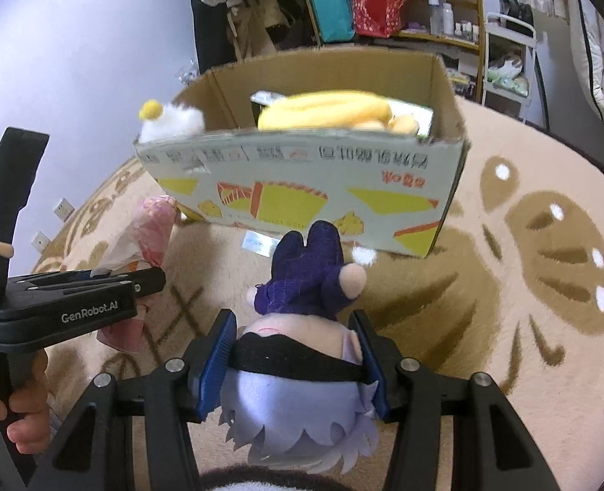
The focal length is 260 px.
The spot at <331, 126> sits 12.8 centimeters from the camera.
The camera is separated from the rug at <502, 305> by 14.7 centimeters.
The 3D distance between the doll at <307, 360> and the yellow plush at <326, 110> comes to 12.0 centimeters.
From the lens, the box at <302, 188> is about 16.3 centimeters away.
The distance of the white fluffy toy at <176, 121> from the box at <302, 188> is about 11.7 centimeters.
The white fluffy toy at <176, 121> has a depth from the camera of 17.1 centimeters.
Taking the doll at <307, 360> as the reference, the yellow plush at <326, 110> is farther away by 4.1 centimeters.
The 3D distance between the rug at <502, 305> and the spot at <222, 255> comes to 24.2 centimeters.
